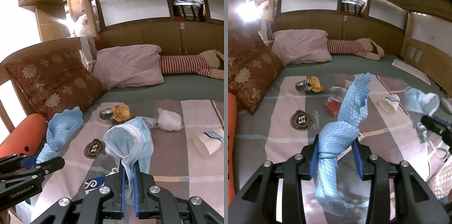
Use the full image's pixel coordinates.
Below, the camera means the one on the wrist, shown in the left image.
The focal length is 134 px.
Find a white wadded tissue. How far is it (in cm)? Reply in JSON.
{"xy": [170, 119], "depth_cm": 40.5}
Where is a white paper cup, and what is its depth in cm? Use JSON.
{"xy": [210, 142], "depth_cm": 30.5}
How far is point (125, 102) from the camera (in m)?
0.65
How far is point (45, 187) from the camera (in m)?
0.32
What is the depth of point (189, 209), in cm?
6.0
